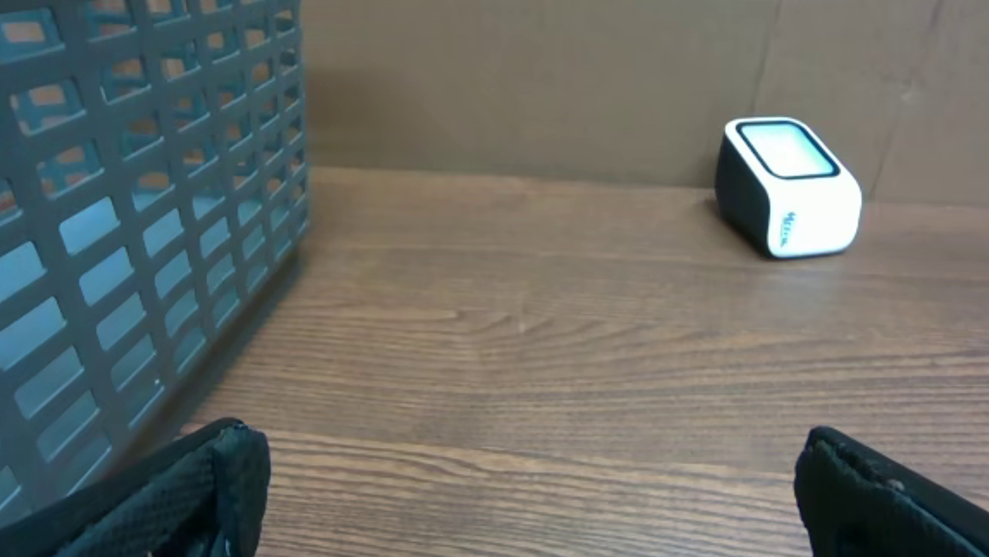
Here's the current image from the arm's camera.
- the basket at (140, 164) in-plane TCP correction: left by 161 mm, up by 3 mm
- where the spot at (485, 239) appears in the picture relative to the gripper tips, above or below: above
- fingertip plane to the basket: 153 mm
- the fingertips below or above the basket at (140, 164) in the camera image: below
